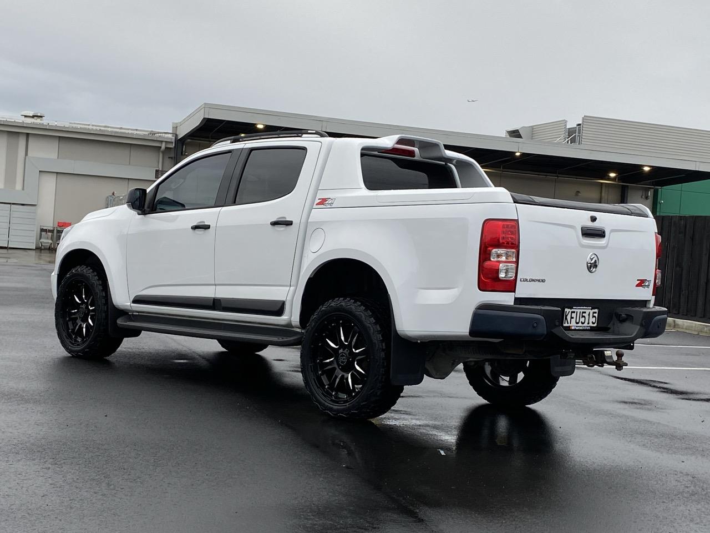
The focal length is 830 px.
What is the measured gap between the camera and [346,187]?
20.1 feet

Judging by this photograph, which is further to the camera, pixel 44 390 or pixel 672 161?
pixel 672 161

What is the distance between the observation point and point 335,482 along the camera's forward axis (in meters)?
4.37

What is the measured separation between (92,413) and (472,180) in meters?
3.73

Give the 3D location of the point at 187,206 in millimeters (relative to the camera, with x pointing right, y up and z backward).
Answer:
(-1485, 529, -7340)

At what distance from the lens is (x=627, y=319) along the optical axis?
18.7 ft

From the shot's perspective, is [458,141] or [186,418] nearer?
[186,418]

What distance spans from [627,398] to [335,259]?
11.0 feet

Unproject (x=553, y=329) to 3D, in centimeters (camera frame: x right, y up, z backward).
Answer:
(124, -39, -518)

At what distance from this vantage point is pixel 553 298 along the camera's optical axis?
530 cm

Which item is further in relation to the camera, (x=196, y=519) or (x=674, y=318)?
(x=674, y=318)

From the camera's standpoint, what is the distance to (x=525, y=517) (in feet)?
13.1

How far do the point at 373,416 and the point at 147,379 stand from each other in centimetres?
236

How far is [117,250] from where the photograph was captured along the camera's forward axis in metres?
7.78

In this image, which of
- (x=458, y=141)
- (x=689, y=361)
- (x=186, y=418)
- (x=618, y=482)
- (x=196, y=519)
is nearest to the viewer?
(x=196, y=519)

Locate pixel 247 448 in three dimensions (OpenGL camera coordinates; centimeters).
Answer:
(-65, -109, -497)

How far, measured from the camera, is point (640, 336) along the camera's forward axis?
576 centimetres

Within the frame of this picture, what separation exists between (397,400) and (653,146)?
36426 millimetres

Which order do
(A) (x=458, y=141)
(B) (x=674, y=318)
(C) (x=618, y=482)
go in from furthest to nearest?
(A) (x=458, y=141) → (B) (x=674, y=318) → (C) (x=618, y=482)

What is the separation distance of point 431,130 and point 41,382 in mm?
24267

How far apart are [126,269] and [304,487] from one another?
13.3 feet

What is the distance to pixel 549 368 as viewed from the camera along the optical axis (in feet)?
19.9

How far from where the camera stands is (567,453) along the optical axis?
17.6 ft
